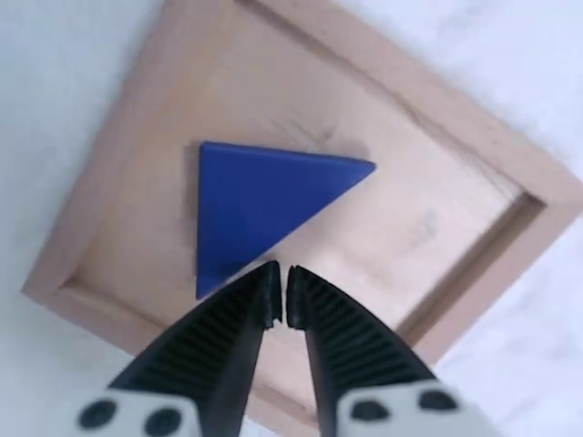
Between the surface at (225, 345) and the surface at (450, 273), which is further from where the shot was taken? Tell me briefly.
The surface at (450, 273) is further.

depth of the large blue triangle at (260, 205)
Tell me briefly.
0.128 metres or so.

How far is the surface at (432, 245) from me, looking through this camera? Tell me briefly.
The surface at (432, 245) sits about 0.139 metres away.

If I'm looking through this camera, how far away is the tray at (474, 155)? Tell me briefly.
Its depth is about 0.129 metres.

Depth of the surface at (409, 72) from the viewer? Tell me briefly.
The camera is 0.120 metres from the surface at (409, 72).

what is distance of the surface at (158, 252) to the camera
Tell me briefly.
It's about 0.145 metres away.

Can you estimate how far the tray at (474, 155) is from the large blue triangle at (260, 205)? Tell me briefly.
About 0.068 metres.

